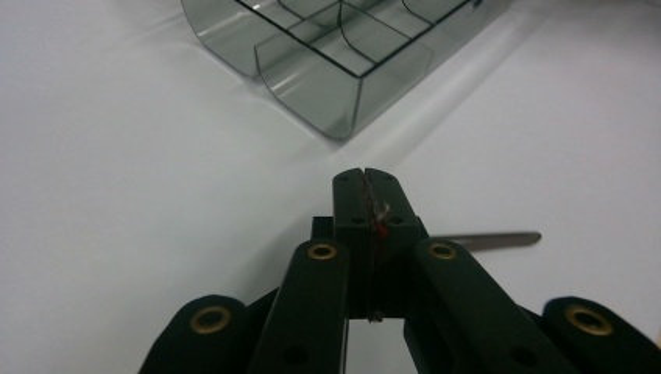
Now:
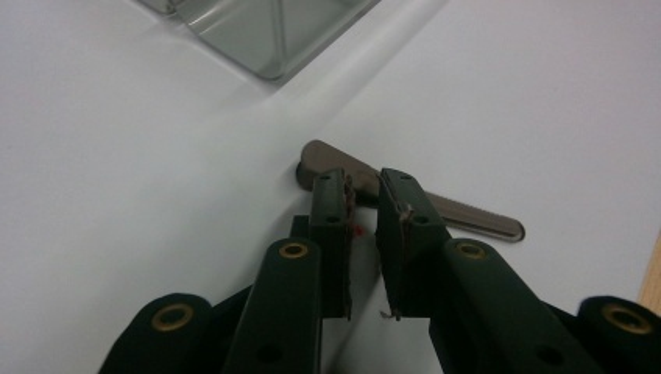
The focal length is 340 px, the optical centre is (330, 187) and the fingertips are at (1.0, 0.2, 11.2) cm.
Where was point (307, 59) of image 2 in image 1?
[366, 124]
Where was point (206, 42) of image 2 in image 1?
[283, 103]
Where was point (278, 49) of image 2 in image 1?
[348, 118]
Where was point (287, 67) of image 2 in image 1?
[352, 132]
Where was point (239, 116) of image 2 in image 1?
[307, 167]
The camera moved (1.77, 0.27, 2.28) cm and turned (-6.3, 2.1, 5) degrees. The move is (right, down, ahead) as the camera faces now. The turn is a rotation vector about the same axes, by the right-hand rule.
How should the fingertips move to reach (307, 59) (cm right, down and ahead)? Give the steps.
In image 1: (366, 124)
Lens distortion: small
Without the rotation = (366, 124) rotated by (6.3, -2.1, -5) degrees = (347, 82)
Disparity in x = 347 − 307 = 40 px
Pixels from centre = 347 − 330 = 17 px
Depth = (focal length × move right − pixels from centre × move ahead) ÷ disparity = (340 × 1.77 − 17 × 2.28) ÷ 40 = (601.8 − 38.76) ÷ 40 = 563.04 ÷ 40 = 14.1 cm
Right of the camera = (x − centre x) × depth ÷ focal length = (307 − 330) × 14.1 ÷ 340 = -1.0 cm
Down from the camera = (y − centre y) × depth ÷ focal length = (59 − 187) × 14.1 ÷ 340 = -5.3 cm
Offset = (right, down, depth) − fingertips = (-1.0, -5.3, 14.1) − (1.0, 0.2, 11.2) = (-2.0, -5.5, 2.9) cm
Between the fingers? no
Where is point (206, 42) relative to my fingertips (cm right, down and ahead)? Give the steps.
In image 1: (283, 103)
Lens distortion: small
Without the rotation = (283, 103) rotated by (6.3, -2.1, -5) degrees = (259, 67)
Disparity in x = 259 − 206 = 53 px
Pixels from centre = 259 − 330 = -71 px
Depth = (focal length × move right − pixels from centre × move ahead) ÷ disparity = (340 × 1.77 − (-71) × 2.28) ÷ 53 = (601.8 − (-161.88)) ÷ 53 = 763.68 ÷ 53 = 14.4 cm
Right of the camera = (x − centre x) × depth ÷ focal length = (206 − 330) × 14.4 ÷ 340 = -5.3 cm
Down from the camera = (y − centre y) × depth ÷ focal length = (42 − 187) × 14.4 ÷ 340 = -6.1 cm
Offset = (right, down, depth) − fingertips = (-5.3, -6.1, 14.4) − (1.0, 0.2, 11.2) = (-6.3, -6.3, 3.2) cm
Between the fingers? no
